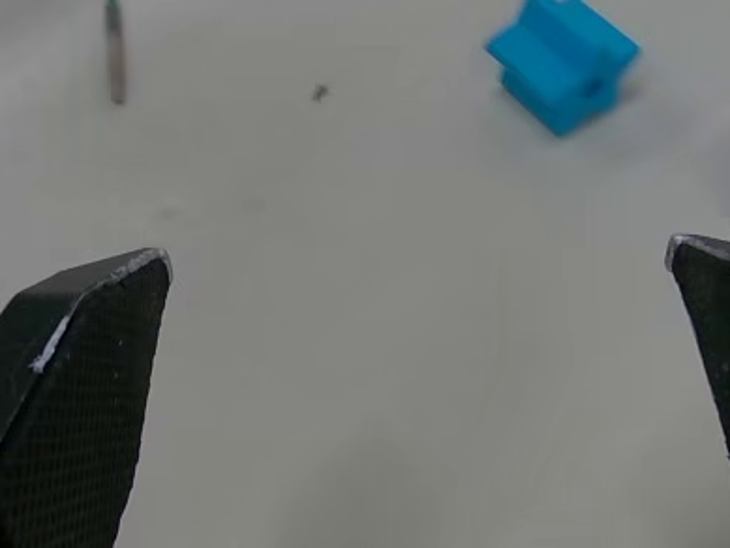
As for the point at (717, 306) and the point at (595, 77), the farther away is the point at (595, 77).
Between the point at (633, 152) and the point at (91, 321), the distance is 16.2 centimetres.
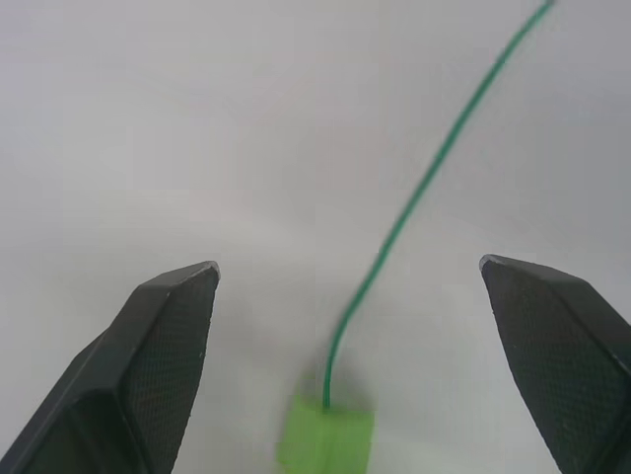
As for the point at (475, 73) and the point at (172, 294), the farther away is the point at (475, 73).
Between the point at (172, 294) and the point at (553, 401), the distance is 7.4 centimetres.
